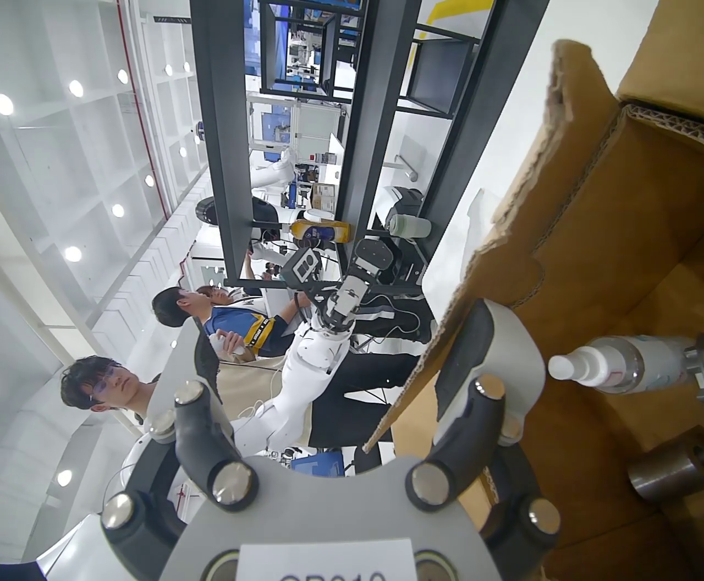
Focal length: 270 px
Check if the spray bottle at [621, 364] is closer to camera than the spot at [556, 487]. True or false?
True
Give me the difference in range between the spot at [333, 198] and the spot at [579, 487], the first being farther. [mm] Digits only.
1547
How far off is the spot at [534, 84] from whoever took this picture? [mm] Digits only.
335
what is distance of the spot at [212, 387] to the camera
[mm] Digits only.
93
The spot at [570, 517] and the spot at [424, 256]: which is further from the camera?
spot at [424, 256]
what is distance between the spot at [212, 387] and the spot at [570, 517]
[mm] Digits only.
260
